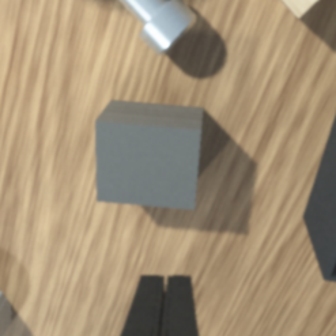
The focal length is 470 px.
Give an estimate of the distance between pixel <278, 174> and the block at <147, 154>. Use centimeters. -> 7.8 centimeters
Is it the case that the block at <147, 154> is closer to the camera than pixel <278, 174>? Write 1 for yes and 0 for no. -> 1
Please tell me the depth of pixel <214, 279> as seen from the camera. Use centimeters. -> 28.2 centimeters
